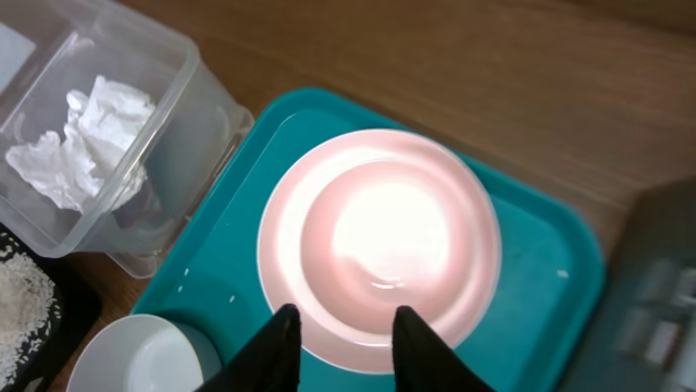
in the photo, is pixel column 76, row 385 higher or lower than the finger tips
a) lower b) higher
a
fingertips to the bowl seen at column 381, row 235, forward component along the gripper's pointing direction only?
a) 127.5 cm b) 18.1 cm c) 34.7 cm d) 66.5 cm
b
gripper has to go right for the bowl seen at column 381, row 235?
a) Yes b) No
a
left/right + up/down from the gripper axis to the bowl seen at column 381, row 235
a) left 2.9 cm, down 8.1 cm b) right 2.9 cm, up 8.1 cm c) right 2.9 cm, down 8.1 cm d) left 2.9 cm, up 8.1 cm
c
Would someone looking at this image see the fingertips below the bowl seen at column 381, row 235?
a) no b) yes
b
